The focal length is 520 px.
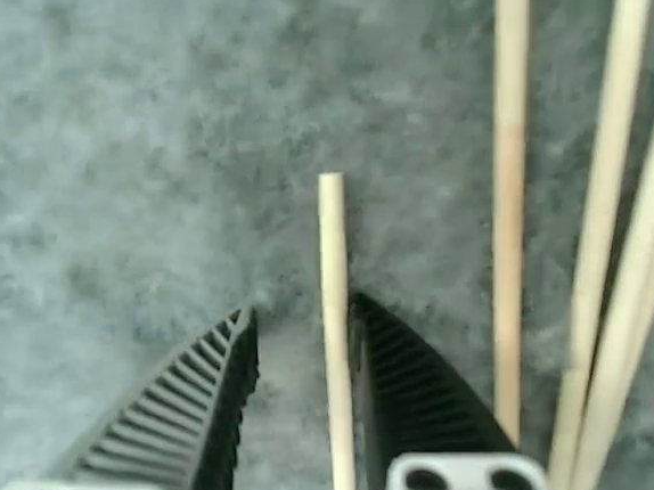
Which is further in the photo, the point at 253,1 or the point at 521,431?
the point at 521,431

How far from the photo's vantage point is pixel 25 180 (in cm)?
11.0

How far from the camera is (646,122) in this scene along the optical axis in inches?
4.40

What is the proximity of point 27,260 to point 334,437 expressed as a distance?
8.4cm

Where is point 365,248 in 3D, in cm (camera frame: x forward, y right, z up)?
(11.8, 0.9, -0.1)

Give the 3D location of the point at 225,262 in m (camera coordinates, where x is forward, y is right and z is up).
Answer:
(0.118, -0.024, -0.004)

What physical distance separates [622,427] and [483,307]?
48mm

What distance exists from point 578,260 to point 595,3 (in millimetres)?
53

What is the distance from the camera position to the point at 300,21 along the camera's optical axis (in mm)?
101

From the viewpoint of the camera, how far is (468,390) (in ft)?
0.294

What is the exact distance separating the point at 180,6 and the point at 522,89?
68 millimetres

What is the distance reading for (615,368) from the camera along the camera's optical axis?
0.391 ft

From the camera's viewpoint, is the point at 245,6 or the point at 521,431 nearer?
the point at 245,6

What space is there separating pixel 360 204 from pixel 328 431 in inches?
2.41

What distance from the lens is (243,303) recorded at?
0.121m

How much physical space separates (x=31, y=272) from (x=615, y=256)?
0.133m

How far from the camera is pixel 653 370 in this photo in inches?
4.94

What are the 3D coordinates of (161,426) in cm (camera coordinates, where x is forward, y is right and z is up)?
(8.7, -2.8, -3.1)

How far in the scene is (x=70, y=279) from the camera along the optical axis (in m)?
0.118

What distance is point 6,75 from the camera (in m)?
0.103
